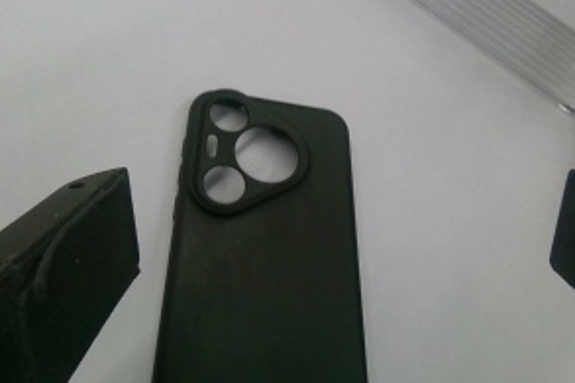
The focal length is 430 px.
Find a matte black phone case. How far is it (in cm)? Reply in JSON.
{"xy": [261, 342], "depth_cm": 15.5}
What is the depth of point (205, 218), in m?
0.170
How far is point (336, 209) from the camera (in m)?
0.189
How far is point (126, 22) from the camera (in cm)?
21.8
